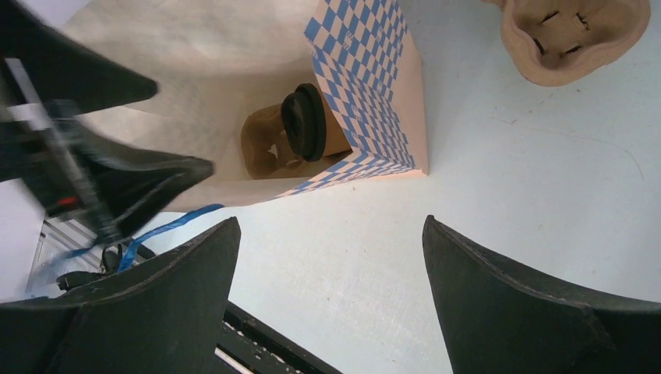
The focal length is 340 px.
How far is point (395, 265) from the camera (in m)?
0.446
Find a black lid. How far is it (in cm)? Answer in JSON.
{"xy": [302, 109], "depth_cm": 36.4}
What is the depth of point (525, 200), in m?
0.390
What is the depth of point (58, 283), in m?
0.497
